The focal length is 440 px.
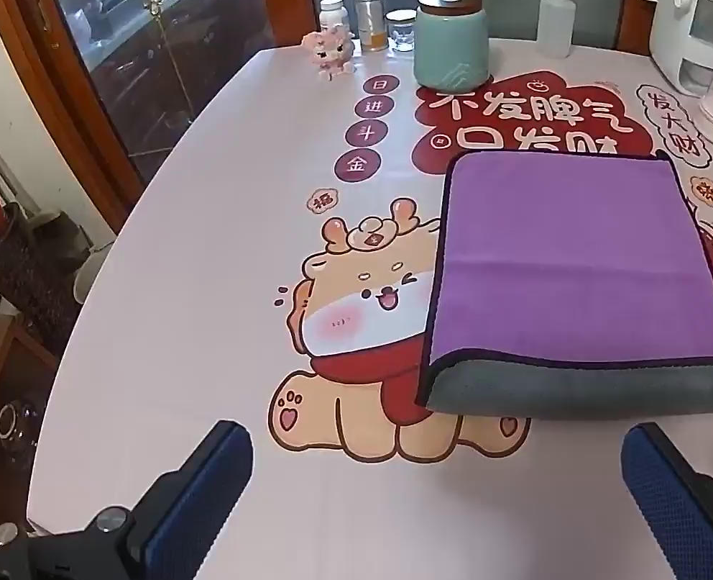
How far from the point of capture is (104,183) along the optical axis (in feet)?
4.030

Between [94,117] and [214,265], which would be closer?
[214,265]

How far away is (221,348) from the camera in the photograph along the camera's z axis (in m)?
0.401

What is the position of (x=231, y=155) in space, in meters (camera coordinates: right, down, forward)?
(-0.180, -0.185, 0.584)

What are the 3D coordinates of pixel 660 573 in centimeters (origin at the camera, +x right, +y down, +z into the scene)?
(21.1, 20.9, 21.5)

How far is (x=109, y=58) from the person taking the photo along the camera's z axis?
941mm

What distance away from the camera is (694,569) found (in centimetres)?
5.5

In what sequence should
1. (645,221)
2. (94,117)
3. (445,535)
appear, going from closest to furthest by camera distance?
1. (445,535)
2. (645,221)
3. (94,117)

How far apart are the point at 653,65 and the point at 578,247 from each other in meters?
0.550

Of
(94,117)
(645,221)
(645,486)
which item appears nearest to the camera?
(645,486)

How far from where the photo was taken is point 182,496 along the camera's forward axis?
3.18 inches

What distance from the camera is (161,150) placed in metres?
1.193

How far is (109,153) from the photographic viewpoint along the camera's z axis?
1.162m

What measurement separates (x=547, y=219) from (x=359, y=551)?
1.160ft

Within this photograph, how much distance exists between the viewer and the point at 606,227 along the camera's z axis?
0.399 meters

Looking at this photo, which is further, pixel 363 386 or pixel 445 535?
pixel 363 386

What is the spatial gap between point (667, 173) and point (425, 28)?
14.64 inches

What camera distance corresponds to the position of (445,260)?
0.407m

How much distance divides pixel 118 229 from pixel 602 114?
57.12 inches

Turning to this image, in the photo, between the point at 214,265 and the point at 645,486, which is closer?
the point at 645,486

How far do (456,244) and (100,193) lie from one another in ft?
4.166

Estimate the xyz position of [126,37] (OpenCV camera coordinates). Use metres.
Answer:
(-0.619, -0.634, 0.891)

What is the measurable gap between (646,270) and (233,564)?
17.73 inches
